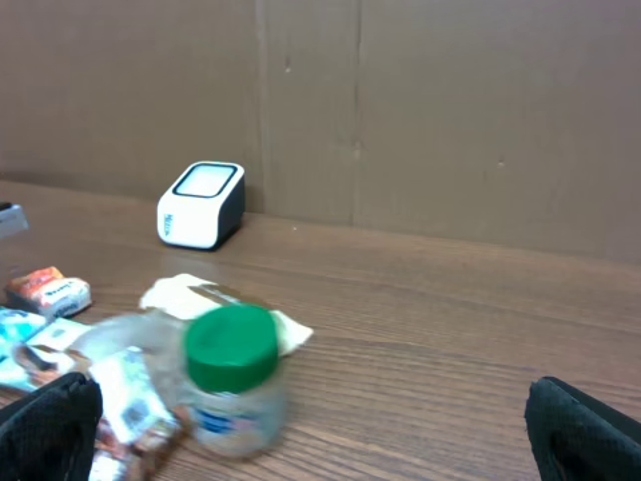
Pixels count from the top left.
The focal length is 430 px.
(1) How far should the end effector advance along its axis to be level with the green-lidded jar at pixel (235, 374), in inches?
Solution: About 5.1 inches
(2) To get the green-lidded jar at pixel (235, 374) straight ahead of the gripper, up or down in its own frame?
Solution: Down
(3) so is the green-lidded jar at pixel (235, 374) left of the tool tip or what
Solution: Yep
